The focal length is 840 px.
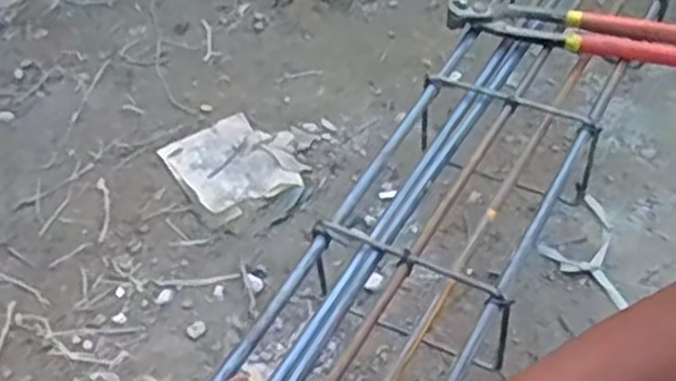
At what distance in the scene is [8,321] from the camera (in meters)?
0.812

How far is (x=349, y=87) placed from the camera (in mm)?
1028

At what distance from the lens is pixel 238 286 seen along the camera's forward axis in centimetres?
82.0

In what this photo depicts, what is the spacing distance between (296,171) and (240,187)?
6.1cm

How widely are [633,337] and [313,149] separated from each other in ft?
2.034

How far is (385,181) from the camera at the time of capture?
35.77 inches

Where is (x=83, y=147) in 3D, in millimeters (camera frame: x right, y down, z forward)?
(-272, -45, 969)

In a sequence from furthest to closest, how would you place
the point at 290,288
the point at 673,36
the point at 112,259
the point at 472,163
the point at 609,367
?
the point at 112,259 > the point at 673,36 > the point at 472,163 > the point at 290,288 > the point at 609,367

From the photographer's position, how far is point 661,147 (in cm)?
91.2

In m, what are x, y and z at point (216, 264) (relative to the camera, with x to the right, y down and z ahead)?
(-0.116, 0.073, 0.841)

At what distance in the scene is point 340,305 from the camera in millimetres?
533

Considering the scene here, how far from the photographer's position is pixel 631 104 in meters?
0.958

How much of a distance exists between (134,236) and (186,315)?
4.71 inches

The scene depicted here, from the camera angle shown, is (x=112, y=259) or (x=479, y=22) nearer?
(x=479, y=22)

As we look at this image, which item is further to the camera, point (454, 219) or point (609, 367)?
point (454, 219)

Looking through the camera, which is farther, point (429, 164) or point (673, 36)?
point (673, 36)

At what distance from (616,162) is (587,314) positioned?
212 millimetres

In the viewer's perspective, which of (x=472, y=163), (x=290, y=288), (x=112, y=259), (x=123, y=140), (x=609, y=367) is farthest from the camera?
(x=123, y=140)

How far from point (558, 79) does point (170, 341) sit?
549mm

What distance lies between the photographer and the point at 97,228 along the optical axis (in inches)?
34.94

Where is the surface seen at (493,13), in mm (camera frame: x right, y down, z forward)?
(130, -148, 702)

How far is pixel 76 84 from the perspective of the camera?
1040 millimetres

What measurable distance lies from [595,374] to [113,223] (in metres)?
0.627
